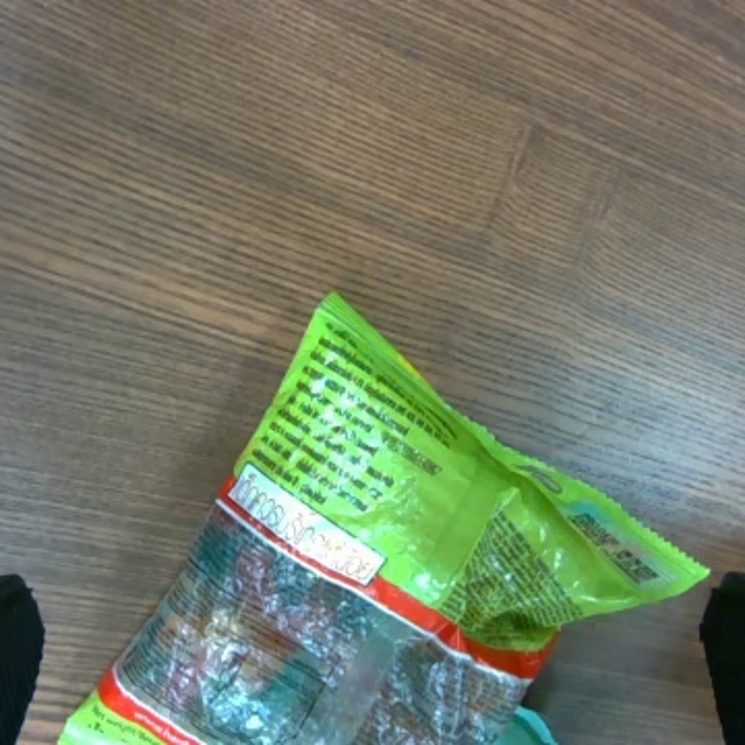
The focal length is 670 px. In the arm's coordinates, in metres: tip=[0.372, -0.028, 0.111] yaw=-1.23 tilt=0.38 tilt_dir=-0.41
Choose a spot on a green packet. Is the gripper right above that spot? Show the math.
Green packet: pixel (404, 551)
Where the gripper would land: (275, 424)
Offset right in the picture ≈ 0.033 m
Offset up in the picture ≈ -0.033 m
Picture right, in the arm's axes = (cos(yaw), sin(yaw)) = (cos(-1.23), sin(-1.23)) = (0.334, -0.942)
Picture up, in the arm's axes = (-sin(yaw), cos(yaw)) = (0.942, 0.334)
Move = offset right * picture right + offset up * picture up = 0.033 * (0.334, -0.942) + (-0.033) * (0.942, 0.334) = (-0.020, -0.042) m
Target = tip + move = (0.372, -0.028) + (-0.020, -0.042) = (0.352, -0.070) m
Distance to move = sqrt((-0.020)^2 + (-0.042)^2) = 0.047 m
Lined up (within 0.02 m)? 0.047 >= 0.02, so no
